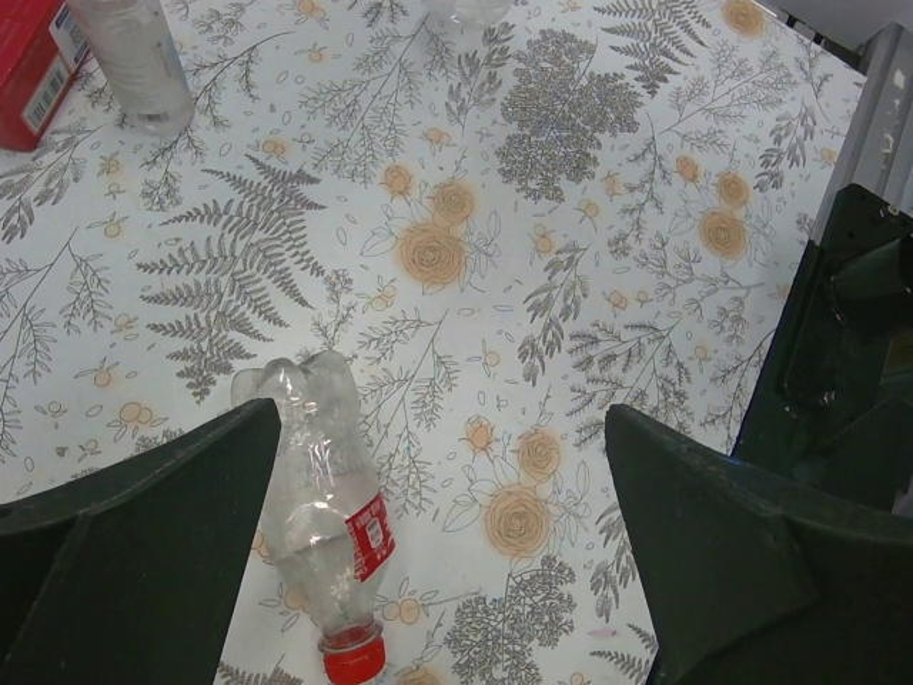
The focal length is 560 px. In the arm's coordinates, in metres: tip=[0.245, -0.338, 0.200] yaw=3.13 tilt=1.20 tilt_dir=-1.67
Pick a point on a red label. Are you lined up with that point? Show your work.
Red label: at (368, 527)
Going straight down, the gripper lands at: (376, 476)
Offset right in the image ≈ -0.007 m
Offset up in the image ≈ -0.028 m
Image right, in the arm's axes = (cos(yaw), sin(yaw)) = (cos(3.13), sin(3.13)) = (-1.000, 0.012)
Image up, in the arm's axes = (-sin(yaw), cos(yaw)) = (-0.012, -1.000)
Move = offset right * image right + offset up * image up = -0.007 * (-1.000, 0.012) + (-0.028) * (-0.012, -1.000) = (0.007, 0.028) m
Target = tip + move = (0.245, -0.338) + (0.007, 0.028) = (0.252, -0.310) m
Length of the move = sqrt(0.007^2 + 0.028^2) = 0.029 m
Lined up (within 0.02 m)? 0.029 >= 0.02, so no
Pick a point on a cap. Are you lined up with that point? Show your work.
Cap: at (373, 655)
Going straight down, the gripper lands at: (376, 476)
Offset right in the image ≈ 0.000 m
Offset up in the image ≈ -0.087 m
Image right, in the arm's axes = (cos(yaw), sin(yaw)) = (cos(3.13), sin(3.13)) = (-1.000, 0.012)
Image up, in the arm's axes = (-sin(yaw), cos(yaw)) = (-0.012, -1.000)
Move = offset right * image right + offset up * image up = 0.000 * (-1.000, 0.012) + (-0.087) * (-0.012, -1.000) = (0.001, 0.087) m
Target = tip + move = (0.245, -0.338) + (0.001, 0.087) = (0.246, -0.251) m
Length of the move = sqrt(0.001^2 + 0.087^2) = 0.087 m
Lined up (within 0.02 m)? 0.087 >= 0.02, so no
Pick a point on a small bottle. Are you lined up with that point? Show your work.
Small bottle: at (129, 36)
Going straight down, the gripper lands at: (376, 476)
Offset right in the image ≈ -0.138 m
Offset up in the image ≈ 0.200 m
Image right, in the arm's axes = (cos(yaw), sin(yaw)) = (cos(3.13), sin(3.13)) = (-1.000, 0.012)
Image up, in the arm's axes = (-sin(yaw), cos(yaw)) = (-0.012, -1.000)
Move = offset right * image right + offset up * image up = -0.138 * (-1.000, 0.012) + 0.200 * (-0.012, -1.000) = (0.136, -0.202) m
Target = tip + move = (0.245, -0.338) + (0.136, -0.202) = (0.381, -0.540) m
Length of the move = sqrt(0.136^2 + (-0.202)^2) = 0.244 m
Lined up (within 0.02 m)? 0.244 >= 0.02, so no
